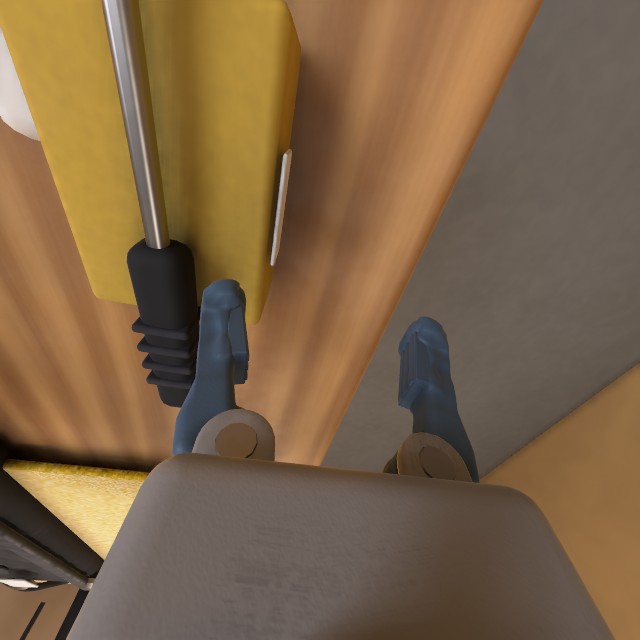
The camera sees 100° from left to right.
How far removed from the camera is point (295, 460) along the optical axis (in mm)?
380

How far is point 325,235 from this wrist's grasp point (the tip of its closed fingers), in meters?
0.082

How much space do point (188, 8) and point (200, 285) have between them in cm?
9.8

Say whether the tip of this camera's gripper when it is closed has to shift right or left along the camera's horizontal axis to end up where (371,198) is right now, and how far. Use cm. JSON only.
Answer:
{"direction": "right", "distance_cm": 2.9}

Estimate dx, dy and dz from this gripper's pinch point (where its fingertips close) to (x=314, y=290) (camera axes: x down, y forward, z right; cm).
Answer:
(-2.2, 8.6, -0.8)

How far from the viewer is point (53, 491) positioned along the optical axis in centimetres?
38.2

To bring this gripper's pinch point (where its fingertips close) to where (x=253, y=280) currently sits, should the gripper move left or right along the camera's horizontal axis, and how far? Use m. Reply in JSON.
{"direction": "left", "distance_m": 0.037}

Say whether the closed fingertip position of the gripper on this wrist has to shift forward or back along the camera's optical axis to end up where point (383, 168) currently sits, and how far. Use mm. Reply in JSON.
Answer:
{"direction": "forward", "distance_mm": 35}

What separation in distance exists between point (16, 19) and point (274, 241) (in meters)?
0.100

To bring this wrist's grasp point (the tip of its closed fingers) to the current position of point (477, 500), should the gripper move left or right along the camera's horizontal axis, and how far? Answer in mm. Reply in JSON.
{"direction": "right", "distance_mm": 25}

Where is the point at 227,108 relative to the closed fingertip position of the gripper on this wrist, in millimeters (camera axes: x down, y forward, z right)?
(-73, -29, -36)

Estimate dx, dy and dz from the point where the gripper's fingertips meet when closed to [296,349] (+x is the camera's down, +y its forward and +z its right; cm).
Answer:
(2.9, 12.5, -2.5)

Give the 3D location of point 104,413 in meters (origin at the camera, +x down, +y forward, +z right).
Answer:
(0.109, 0.312, -0.252)

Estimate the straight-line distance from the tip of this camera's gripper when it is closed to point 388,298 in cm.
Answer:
10.5

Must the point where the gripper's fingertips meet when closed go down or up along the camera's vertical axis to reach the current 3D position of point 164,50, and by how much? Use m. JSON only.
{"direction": "up", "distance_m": 0.085}

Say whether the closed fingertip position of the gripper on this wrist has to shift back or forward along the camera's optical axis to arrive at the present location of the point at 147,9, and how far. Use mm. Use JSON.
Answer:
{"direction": "back", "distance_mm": 43}

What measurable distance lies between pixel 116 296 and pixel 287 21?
0.459ft

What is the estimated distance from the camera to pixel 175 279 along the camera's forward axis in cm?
11.3

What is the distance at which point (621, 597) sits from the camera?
47.11 inches

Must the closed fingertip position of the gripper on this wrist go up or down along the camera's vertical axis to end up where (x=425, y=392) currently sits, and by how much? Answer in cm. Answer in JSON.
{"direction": "down", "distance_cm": 2.6}
